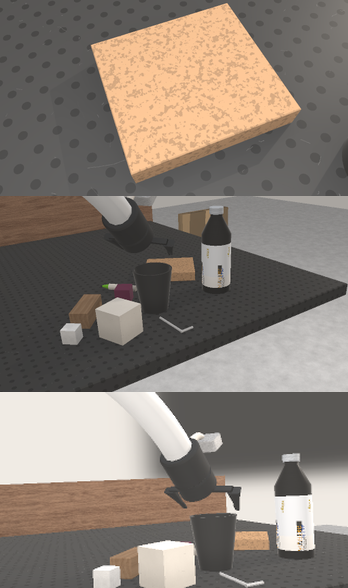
How far does pixel (x=285, y=67) lie from the point of view of this shot (inches)?
Answer: 9.8 inches.
How much is the distance from pixel (x=117, y=179) to the box at (x=189, y=90) (inches)?
Answer: 3.2 inches.
How far away from the viewer does the box at (x=189, y=90) sit (inches)?
Answer: 8.4 inches.
For this image, determine the depth of pixel (x=342, y=69). Report lengths in inches.
Answer: 9.7 inches.
